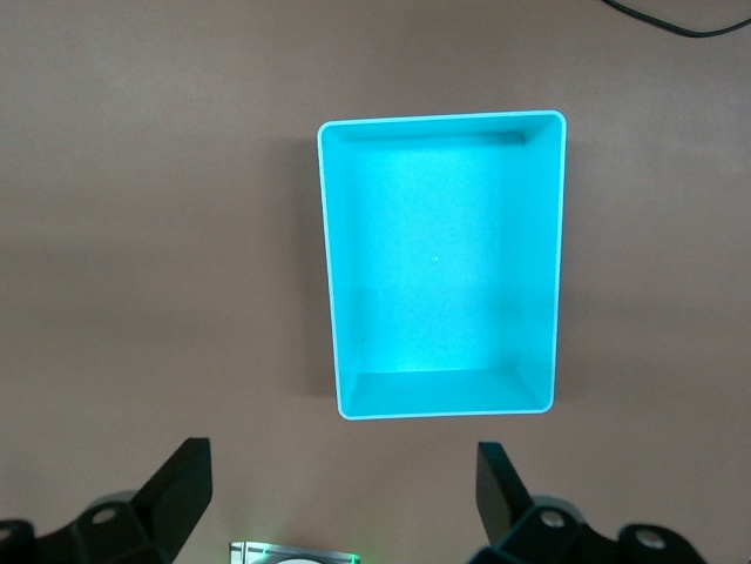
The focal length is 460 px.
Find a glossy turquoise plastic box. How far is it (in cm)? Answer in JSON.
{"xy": [444, 205], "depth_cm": 55.5}
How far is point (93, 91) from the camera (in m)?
0.533
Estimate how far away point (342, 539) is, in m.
0.672
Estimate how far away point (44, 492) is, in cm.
66.1
